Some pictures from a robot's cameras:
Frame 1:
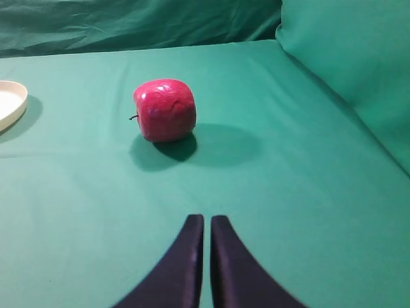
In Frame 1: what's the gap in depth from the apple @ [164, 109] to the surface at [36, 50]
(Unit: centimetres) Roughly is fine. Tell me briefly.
By about 36cm.
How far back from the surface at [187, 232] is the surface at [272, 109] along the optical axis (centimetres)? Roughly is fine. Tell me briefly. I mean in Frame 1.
35cm farther.
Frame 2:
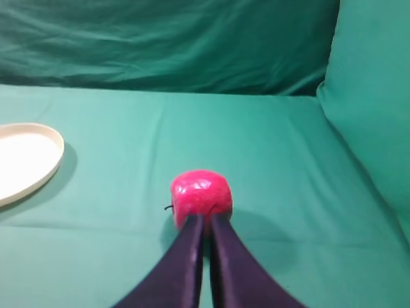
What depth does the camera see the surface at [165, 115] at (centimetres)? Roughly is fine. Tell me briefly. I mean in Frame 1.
Looks like 35cm.
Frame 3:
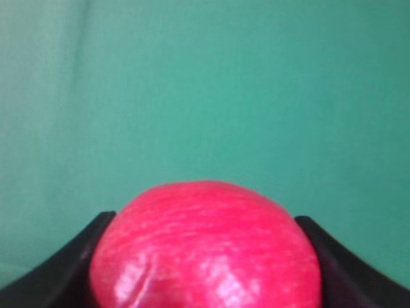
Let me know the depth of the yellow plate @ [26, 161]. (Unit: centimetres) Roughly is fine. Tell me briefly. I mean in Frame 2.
49cm, roughly.
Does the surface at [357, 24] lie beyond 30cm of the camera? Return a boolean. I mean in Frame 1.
True
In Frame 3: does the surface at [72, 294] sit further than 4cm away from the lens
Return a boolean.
True
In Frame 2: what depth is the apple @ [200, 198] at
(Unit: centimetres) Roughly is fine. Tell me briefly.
Close to 34cm.
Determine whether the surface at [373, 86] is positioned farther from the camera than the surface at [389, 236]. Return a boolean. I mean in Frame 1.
True
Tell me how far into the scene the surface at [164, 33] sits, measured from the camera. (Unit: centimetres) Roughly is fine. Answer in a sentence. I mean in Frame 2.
The surface at [164, 33] sits about 63cm away.
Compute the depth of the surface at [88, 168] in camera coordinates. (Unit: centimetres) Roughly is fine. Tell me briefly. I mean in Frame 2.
48cm or so.
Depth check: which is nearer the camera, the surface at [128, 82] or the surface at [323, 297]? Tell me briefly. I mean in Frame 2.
The surface at [323, 297], it seems.
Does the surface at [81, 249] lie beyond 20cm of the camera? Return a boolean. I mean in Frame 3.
False
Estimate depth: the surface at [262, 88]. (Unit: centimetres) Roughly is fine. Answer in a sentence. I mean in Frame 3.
It's roughly 16cm from the lens.
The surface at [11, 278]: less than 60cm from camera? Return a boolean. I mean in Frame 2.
True
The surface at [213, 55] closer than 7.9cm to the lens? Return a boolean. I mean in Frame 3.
False
